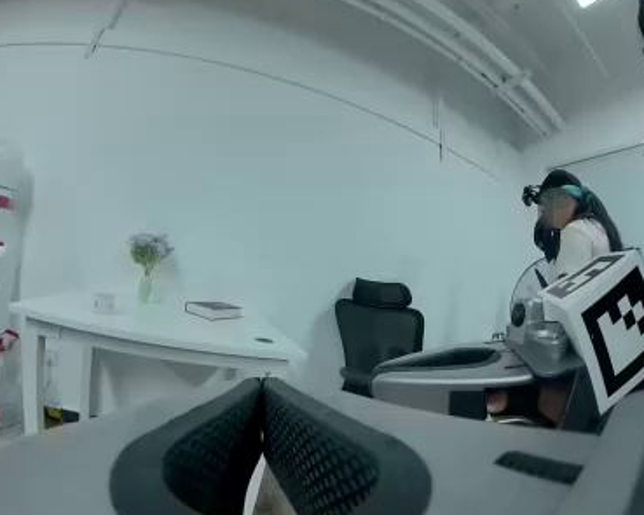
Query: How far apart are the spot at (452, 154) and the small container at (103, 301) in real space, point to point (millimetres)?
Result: 2580 millimetres
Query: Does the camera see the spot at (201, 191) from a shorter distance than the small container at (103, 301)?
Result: no
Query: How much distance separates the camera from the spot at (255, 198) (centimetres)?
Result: Depth: 141.2 centimetres.
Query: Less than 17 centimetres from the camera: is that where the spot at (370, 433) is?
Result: yes
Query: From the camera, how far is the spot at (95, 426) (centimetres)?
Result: About 5.1 centimetres.
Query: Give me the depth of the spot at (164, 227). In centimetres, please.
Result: 119.1 centimetres.
